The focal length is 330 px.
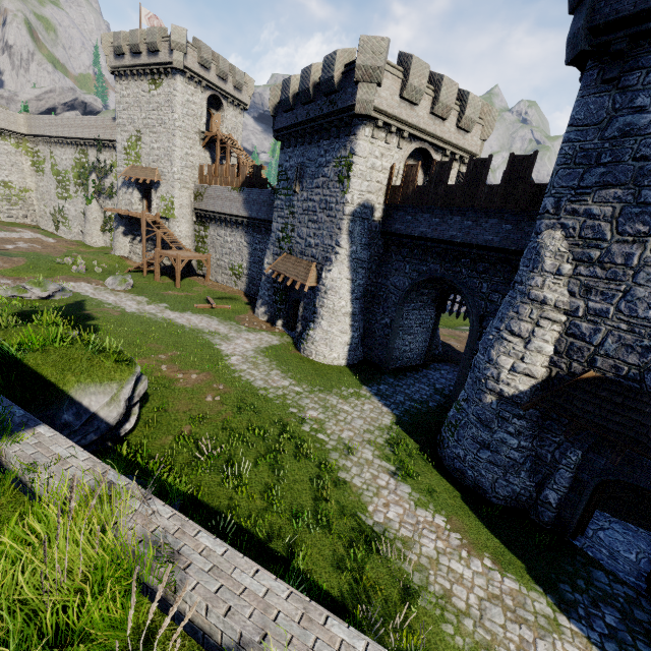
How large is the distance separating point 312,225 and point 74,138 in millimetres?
44231

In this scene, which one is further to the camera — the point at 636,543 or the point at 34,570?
the point at 636,543

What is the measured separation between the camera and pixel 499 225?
14.3 m

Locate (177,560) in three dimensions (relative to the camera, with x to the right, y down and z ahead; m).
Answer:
(-1.40, 2.23, 3.09)

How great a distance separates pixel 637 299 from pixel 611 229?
80.7 inches

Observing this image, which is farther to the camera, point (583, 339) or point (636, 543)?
point (636, 543)

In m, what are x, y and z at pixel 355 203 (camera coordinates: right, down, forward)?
(1.71, -6.92, 18.53)

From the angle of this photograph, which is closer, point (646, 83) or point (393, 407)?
point (646, 83)

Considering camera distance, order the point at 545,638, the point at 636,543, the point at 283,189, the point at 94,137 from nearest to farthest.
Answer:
1. the point at 545,638
2. the point at 636,543
3. the point at 283,189
4. the point at 94,137

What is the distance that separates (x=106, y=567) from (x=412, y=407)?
51.1ft

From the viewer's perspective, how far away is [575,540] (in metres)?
10.2

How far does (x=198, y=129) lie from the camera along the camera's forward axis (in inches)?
1383

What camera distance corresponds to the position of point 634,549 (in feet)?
33.6

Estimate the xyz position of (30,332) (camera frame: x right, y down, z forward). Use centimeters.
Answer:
(-884, 20, 974)

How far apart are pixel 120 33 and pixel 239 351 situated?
3644cm

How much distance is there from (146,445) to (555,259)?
1478 centimetres

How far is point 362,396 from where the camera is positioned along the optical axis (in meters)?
17.1

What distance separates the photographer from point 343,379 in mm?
18641

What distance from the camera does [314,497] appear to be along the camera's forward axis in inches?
404

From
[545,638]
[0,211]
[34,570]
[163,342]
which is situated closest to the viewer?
[34,570]

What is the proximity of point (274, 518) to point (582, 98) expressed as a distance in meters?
15.1

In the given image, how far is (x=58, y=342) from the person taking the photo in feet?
31.8

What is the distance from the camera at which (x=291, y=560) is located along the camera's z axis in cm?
823
